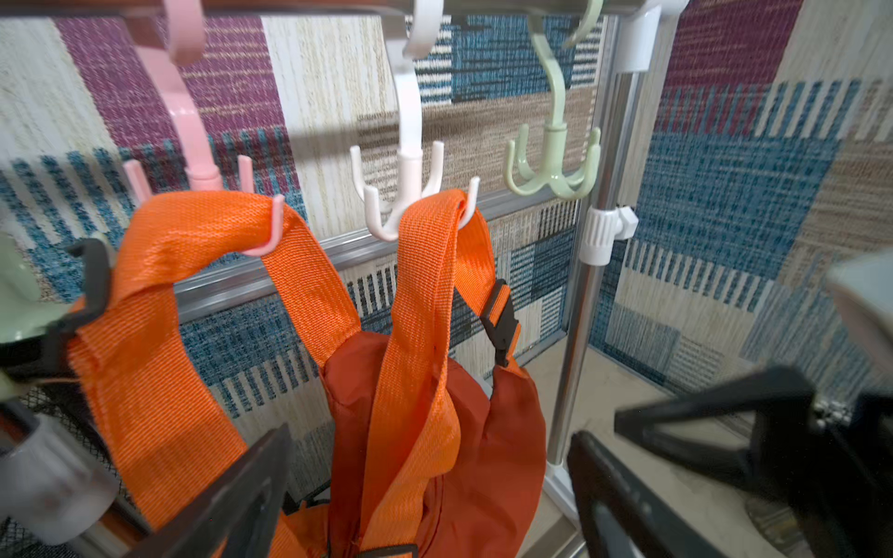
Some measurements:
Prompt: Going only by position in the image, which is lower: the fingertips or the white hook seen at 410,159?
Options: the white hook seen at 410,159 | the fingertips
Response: the fingertips

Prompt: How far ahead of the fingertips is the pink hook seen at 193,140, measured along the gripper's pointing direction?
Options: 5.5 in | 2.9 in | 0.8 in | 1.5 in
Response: 2.9 in

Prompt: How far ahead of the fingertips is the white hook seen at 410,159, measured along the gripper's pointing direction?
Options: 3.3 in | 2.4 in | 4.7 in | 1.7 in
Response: 4.7 in

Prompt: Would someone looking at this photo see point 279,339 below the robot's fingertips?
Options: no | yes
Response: no

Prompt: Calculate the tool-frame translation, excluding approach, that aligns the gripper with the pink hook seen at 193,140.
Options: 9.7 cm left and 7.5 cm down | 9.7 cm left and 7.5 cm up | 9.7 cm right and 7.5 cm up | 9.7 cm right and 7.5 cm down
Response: 9.7 cm left and 7.5 cm up

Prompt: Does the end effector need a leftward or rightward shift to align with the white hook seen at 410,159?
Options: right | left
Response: left

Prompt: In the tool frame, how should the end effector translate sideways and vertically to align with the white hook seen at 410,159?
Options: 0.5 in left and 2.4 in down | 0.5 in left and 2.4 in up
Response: 0.5 in left and 2.4 in up

